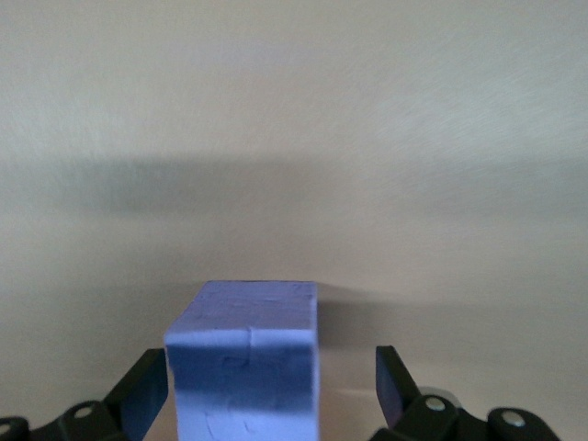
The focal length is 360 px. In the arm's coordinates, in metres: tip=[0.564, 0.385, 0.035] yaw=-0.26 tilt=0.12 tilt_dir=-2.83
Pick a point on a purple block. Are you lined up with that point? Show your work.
Purple block: at (246, 368)
Where the gripper would land: (272, 351)
Error right in the picture ~ -0.005 m
Error up in the picture ~ 0.009 m (as if seen from straight overhead; perspective puts the point's pixel below the landing spot)
Picture right, in the arm's axes = (cos(yaw), sin(yaw)) = (cos(-0.26), sin(-0.26)) = (0.966, -0.257)
Picture up, in the arm's axes = (-sin(yaw), cos(yaw)) = (0.257, 0.966)
Move = error right * picture right + error up * picture up = -0.005 * (0.966, -0.257) + 0.009 * (0.257, 0.966) = (-0.003, 0.010) m
New position = tip + move = (0.564, 0.385) + (-0.003, 0.010) = (0.561, 0.395) m
Length of the move = sqrt((-0.003)**2 + 0.010**2) = 0.010 m
Lined up (within 0.02 m)? 0.010 < 0.02, so yes
